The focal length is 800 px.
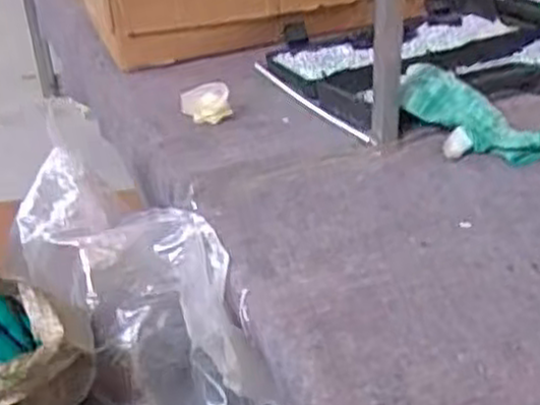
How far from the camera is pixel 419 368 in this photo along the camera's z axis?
21.64 inches

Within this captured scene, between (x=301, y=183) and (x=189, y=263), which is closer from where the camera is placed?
(x=189, y=263)

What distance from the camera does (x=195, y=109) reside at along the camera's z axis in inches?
37.39

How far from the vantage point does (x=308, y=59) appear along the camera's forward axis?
109.7 cm

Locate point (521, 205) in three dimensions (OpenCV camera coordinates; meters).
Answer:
(0.226, 0.002, 0.736)

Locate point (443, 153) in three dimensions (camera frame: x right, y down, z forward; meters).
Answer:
(0.171, -0.049, 0.802)

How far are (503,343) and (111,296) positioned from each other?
0.336 metres

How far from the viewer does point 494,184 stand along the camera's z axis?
76.7 cm

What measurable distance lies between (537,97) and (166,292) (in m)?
0.501

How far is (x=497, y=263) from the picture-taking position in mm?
653

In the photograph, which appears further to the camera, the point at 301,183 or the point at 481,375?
the point at 301,183

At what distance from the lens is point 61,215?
78.0 cm

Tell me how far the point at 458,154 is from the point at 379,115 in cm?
9.3

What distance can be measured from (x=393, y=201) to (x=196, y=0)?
0.466 m

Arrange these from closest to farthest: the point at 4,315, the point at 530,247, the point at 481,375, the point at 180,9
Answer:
1. the point at 481,375
2. the point at 530,247
3. the point at 4,315
4. the point at 180,9

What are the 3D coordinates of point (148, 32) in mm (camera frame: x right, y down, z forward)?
(-172, -241, 1132)

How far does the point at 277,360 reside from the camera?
57.7cm

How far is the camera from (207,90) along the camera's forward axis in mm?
940

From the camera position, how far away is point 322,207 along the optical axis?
2.493ft

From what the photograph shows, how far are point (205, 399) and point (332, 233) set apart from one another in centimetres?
17.7

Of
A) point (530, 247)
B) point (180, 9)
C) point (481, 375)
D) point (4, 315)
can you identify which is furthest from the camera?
point (180, 9)

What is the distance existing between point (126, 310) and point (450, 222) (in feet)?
0.969
